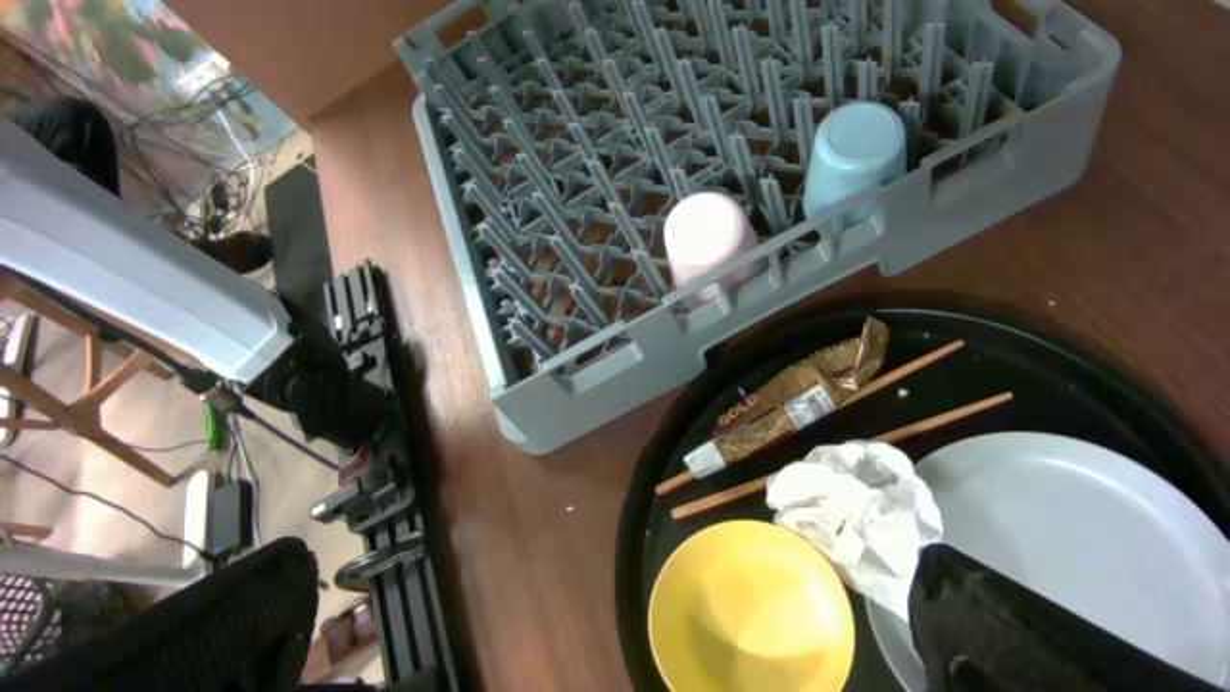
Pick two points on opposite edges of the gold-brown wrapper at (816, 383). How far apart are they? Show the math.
True size ≈ 14.0 cm
Endpoints: (717, 444), (886, 341)
Apparent size = √((886 - 717)² + (444 - 341)²) = 198 px
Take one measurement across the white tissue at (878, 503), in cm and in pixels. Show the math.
True size ≈ 7.7 cm
Endpoints: (831, 559), (912, 465)
Apparent size = √((912 - 831)² + (559 - 465)²) = 124 px
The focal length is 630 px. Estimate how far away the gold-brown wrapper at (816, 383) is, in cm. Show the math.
Depth = focal length · true size / apparent size = 630 · 14.0 / 198 = 44.5 cm
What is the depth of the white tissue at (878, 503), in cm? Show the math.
Depth = focal length · true size / apparent size = 630 · 7.7 / 124 = 39.1 cm
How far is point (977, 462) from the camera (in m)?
0.391
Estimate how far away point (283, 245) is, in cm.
204.2
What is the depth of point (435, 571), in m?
0.492
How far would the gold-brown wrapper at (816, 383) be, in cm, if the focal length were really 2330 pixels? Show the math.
Depth = focal length · true size / apparent size = 2330 · 14.0 / 198 = 164.7 cm
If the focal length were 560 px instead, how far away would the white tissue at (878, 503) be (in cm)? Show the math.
Depth = focal length · true size / apparent size = 560 · 7.7 / 124 = 34.8 cm
